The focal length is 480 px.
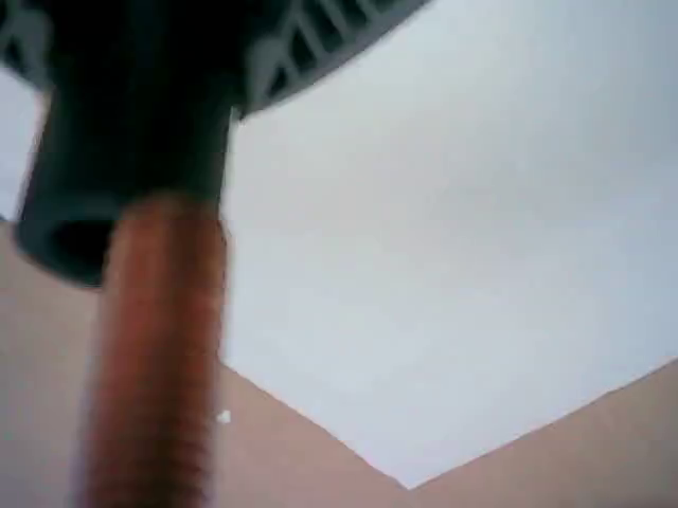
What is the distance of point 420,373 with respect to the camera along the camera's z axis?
0.30 m

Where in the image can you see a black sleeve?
(127,138)
